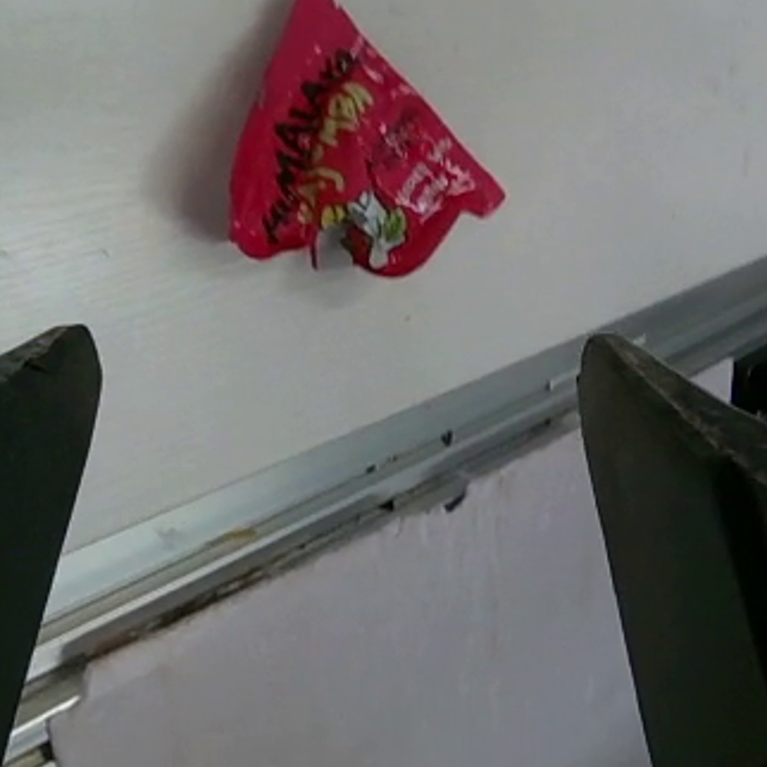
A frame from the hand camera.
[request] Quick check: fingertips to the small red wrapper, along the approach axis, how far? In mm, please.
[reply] Along the tool axis, the small red wrapper sits beyond the tool tip by 125 mm.
